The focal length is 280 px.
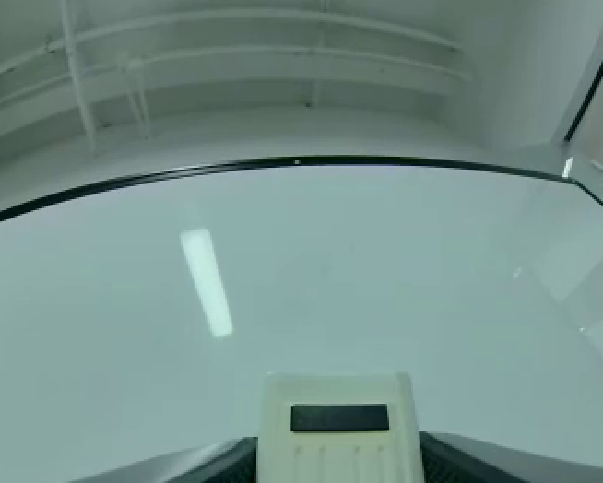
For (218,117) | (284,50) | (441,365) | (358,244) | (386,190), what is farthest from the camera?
(218,117)

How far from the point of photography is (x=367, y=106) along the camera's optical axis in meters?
2.083

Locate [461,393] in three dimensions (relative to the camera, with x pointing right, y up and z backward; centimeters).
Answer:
(8.0, -7.3, -11.0)

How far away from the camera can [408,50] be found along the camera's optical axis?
180.1 cm

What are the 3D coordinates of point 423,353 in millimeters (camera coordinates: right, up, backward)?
(64, -57, -128)

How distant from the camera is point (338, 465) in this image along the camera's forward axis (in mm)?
63

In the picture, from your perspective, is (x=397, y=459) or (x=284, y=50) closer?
(x=397, y=459)

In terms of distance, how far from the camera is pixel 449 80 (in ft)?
6.021

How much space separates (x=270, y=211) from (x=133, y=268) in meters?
0.106

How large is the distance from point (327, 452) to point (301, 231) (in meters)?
0.153

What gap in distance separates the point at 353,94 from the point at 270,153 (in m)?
1.096

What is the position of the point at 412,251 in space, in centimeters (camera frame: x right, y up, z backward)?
(8.0, -0.5, -19.3)

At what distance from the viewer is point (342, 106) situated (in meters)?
2.056

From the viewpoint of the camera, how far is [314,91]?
6.342ft

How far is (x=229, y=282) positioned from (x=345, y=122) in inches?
71.66

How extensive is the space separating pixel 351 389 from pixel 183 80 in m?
1.790

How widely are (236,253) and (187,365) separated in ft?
0.265

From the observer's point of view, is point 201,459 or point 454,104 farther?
point 454,104

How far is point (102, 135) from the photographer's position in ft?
5.237

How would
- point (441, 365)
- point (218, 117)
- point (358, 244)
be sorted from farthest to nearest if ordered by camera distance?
point (218, 117) > point (358, 244) > point (441, 365)

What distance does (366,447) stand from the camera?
0.217ft

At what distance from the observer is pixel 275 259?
0.586 ft

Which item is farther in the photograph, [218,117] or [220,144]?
[218,117]
